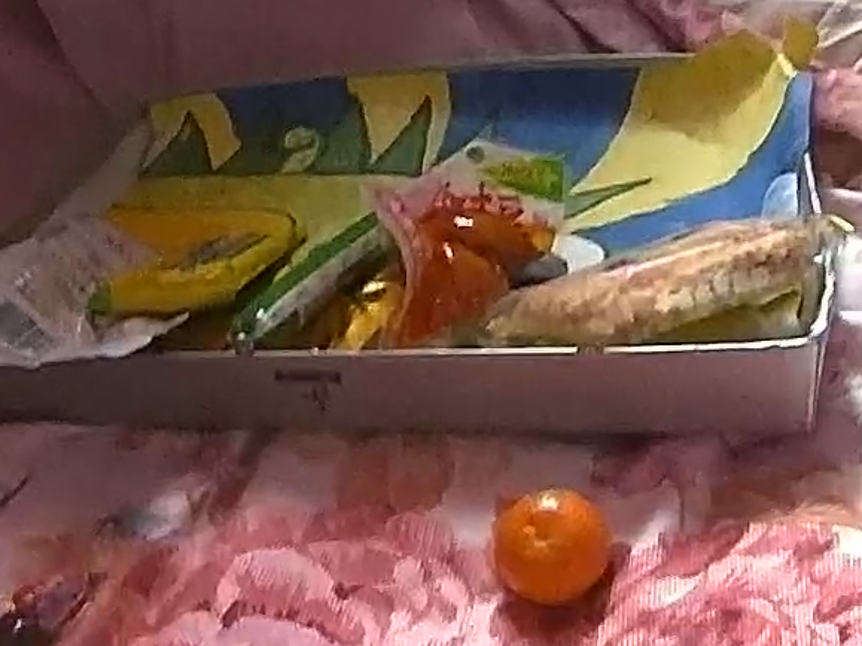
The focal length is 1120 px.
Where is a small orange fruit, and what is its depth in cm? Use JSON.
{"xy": [548, 535], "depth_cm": 31.5}
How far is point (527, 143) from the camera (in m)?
0.532
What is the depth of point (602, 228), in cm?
46.5
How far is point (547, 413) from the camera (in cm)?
35.9
